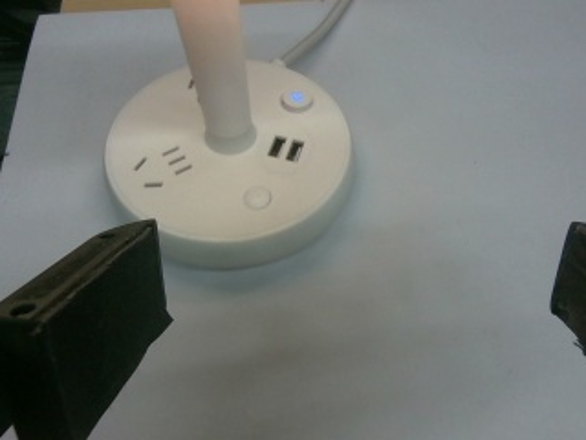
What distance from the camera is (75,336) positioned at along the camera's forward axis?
6.6cm

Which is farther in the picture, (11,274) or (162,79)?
(162,79)

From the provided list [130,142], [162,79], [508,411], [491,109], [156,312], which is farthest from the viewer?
[491,109]

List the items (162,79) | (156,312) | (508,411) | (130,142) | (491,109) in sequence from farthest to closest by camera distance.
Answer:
(491,109) → (162,79) → (130,142) → (508,411) → (156,312)

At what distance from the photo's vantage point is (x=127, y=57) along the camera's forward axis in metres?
0.268

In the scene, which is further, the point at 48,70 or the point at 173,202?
the point at 48,70

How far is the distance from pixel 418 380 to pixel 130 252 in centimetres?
13.5

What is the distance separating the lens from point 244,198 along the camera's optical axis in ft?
0.576

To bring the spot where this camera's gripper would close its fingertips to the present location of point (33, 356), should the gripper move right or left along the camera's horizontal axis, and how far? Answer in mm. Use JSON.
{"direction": "left", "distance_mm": 56}

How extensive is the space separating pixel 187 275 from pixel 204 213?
36mm

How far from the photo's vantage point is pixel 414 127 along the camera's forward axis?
0.783ft

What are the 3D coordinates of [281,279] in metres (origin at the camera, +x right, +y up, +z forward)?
(-0.005, -0.028, 0.188)

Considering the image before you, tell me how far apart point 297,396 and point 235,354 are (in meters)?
0.032

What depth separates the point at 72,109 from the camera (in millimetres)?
244

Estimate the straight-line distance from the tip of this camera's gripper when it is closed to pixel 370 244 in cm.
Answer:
8.8

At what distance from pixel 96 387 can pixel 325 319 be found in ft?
0.392

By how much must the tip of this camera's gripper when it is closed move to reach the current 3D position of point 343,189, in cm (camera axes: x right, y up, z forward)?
(0.6, 2.2, 7.4)

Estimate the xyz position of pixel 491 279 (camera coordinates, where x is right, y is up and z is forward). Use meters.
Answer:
(0.097, -0.029, 0.188)

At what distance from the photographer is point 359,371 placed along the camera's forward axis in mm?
167

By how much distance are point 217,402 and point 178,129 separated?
4.88 inches

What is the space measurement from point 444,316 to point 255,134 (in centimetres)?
12.3

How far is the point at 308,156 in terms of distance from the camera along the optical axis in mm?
189

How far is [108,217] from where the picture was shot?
0.676 feet

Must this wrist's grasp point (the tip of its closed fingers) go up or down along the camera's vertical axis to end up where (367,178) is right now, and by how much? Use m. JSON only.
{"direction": "up", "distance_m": 0.030}

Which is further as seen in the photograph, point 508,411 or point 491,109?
point 491,109

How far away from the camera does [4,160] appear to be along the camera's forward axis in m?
0.226

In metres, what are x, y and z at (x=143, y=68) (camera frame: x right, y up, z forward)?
(-0.096, 0.098, 0.263)
